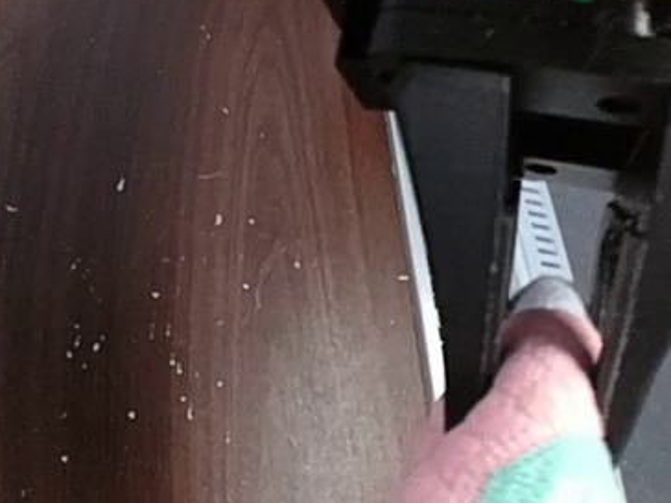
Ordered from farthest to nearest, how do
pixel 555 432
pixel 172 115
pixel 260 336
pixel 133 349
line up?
pixel 172 115, pixel 260 336, pixel 133 349, pixel 555 432

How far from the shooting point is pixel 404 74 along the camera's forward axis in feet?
0.34

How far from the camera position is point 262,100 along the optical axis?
433 millimetres

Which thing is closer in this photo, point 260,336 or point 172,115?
point 260,336

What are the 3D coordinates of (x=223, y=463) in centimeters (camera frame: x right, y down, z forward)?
(-5.8, 10.6, 29.9)

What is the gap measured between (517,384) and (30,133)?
362 mm

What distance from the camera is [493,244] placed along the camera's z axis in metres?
0.10

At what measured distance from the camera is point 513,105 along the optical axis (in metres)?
0.11

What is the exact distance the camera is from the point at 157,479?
28.5cm

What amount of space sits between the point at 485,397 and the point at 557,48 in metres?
0.06

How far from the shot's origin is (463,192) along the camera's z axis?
101 millimetres

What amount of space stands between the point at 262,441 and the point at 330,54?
1.016 feet

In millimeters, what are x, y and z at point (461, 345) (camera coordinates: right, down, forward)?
(22, 16, 105)

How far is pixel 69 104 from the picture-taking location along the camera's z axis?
38.3 cm

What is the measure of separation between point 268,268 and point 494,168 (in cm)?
27.5

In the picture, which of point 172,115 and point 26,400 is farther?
point 172,115

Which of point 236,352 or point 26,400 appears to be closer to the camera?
point 26,400

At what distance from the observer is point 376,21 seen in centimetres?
11.0

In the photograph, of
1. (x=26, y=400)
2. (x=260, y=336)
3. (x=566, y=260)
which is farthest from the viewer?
(x=566, y=260)

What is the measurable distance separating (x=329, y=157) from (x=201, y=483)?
232mm

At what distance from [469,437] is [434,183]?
42 mm

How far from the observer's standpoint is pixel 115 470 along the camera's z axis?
0.920ft

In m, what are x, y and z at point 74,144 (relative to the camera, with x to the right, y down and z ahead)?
(-0.166, -0.068, 0.370)
